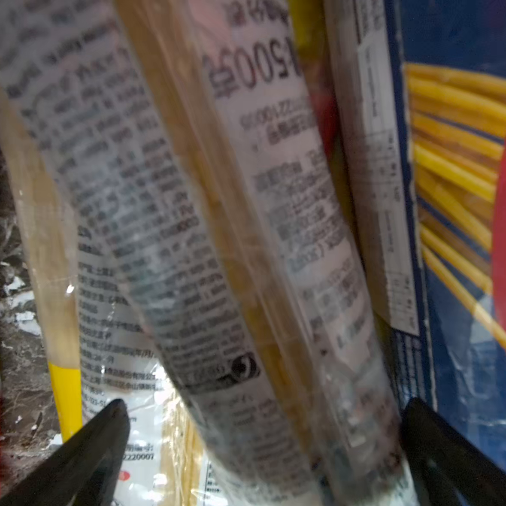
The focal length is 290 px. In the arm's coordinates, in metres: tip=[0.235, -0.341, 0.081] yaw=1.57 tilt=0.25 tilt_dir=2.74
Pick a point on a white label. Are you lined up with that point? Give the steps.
White label: at (215, 267)
Where the gripper would land: (263, 413)
Offset right in the image ≈ -0.013 m
Offset up in the image ≈ 0.053 m
Image right, in the arm's axes = (cos(yaw), sin(yaw)) = (cos(1.57), sin(1.57)) = (0.001, 1.000)
Image up, in the arm's axes = (-sin(yaw), cos(yaw)) = (-1.000, 0.001)
Move = offset right · image right + offset up · image up = -0.013 · (0.001, 1.000) + 0.053 · (-1.000, 0.001) = (-0.053, -0.013) m
Goal = tip + move = (0.235, -0.341) + (-0.053, -0.013) = (0.182, -0.354) m
Length of the move = √((-0.053)² + (-0.013)²) = 0.055 m
Lined up (within 0.02 m)? 0.055 ≥ 0.02, so no
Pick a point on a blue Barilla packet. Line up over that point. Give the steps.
Blue Barilla packet: at (505, 223)
Where the gripper would land: (263, 413)
Offset right in the image ≈ 0.063 m
Offset up in the image ≈ 0.060 m
Image right, in the arm's axes = (cos(yaw), sin(yaw)) = (cos(1.57), sin(1.57)) = (0.001, 1.000)
Image up, in the arm's axes = (-sin(yaw), cos(yaw)) = (-1.000, 0.001)
Move = offset right · image right + offset up · image up = 0.063 · (0.001, 1.000) + 0.060 · (-1.000, 0.001) = (-0.060, 0.063) m
Goal = tip + move = (0.235, -0.341) + (-0.060, 0.063) = (0.175, -0.278) m
Length of the move = √((-0.060)² + 0.063²) = 0.087 m
Lined up before the move (within 0.02 m)? 0.087 ≥ 0.02, so no
